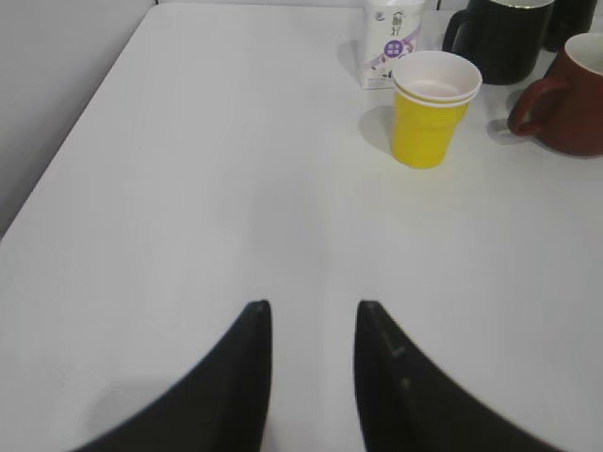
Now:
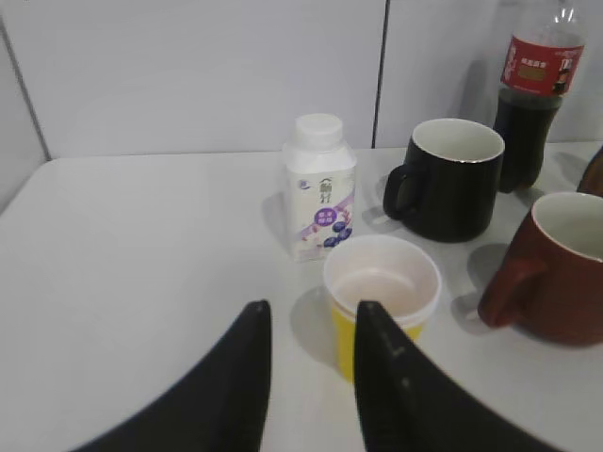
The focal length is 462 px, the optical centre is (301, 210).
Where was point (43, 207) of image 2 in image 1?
[161, 38]
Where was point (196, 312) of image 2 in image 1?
[286, 115]
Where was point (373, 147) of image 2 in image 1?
[437, 9]
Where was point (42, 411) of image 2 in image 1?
[185, 160]
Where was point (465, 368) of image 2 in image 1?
[490, 162]
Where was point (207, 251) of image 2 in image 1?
[293, 77]
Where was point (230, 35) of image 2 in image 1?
out of view
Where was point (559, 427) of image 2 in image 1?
[553, 199]
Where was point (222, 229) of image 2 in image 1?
[304, 63]
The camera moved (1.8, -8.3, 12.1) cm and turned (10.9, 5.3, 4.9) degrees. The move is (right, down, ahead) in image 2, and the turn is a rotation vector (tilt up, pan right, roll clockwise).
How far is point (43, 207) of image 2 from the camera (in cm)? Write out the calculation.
Match in image 1: (161, 38)
Lens distortion: small
With the camera's turn undone = (161, 38) rotated by (-10.9, -5.3, -4.9) degrees = (110, 142)
Parallax in x = 110 - 43 = 67 px
Pixels from centre = 110 - 301 = -191 px
Depth = (focal length * move right - pixels from centre * move ahead) / parallax = (462 * 1.8 - (-191) * 12.1) / 67 = (831.6 - (-2311.1)) / 67 = 3142.7 / 67 = 46.9 cm
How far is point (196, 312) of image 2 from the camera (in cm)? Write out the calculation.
Match in image 1: (286, 115)
Lens distortion: small
With the camera's turn undone = (286, 115) rotated by (-10.9, -5.3, -4.9) degrees = (239, 207)
Parallax in y = 207 - 312 = -105 px
Pixels from centre = 207 - 210 = -3 px
Depth = (focal length * move down - pixels from centre * move ahead) / parallax = (462 * (-8.3) - (-3) * 12.1) / (-105) = (-3834.6 - (-36.3)) / (-105) = -3798.3 / (-105) = 36.2 cm
